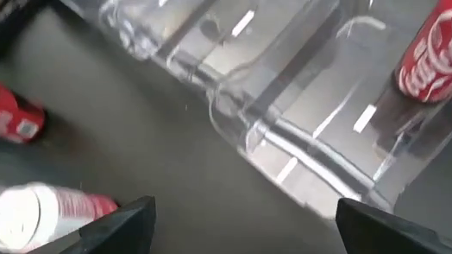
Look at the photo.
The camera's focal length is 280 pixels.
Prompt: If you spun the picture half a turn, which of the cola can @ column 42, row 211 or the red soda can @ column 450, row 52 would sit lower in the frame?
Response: the red soda can

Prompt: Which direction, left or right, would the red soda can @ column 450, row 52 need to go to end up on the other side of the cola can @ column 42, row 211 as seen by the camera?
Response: left

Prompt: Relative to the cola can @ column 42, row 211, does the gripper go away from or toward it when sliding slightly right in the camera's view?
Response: away from

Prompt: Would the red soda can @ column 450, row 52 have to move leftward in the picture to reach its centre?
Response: yes

